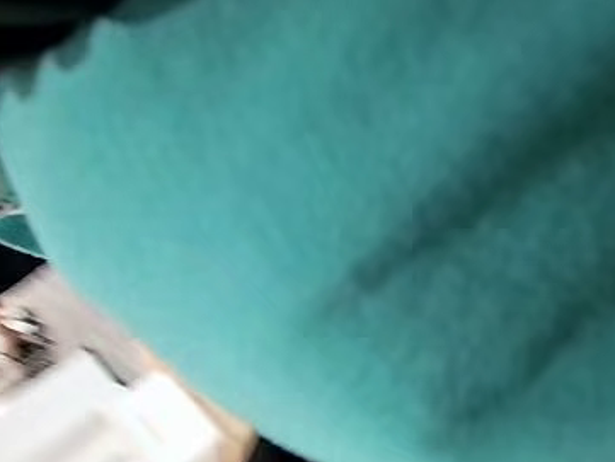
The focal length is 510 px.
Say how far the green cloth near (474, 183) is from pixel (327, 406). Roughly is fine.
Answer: 2 in
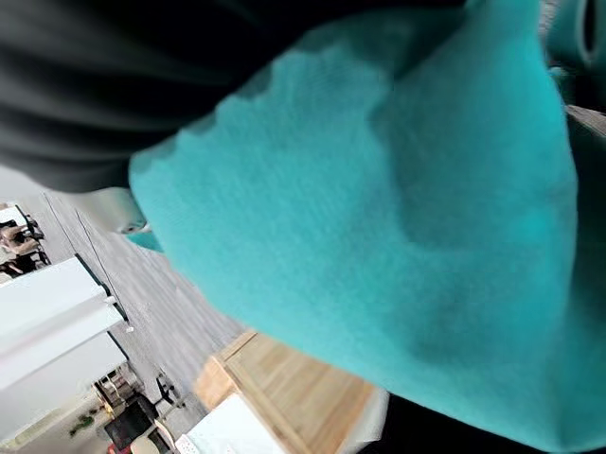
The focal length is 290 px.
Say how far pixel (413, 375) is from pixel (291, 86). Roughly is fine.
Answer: 3 in
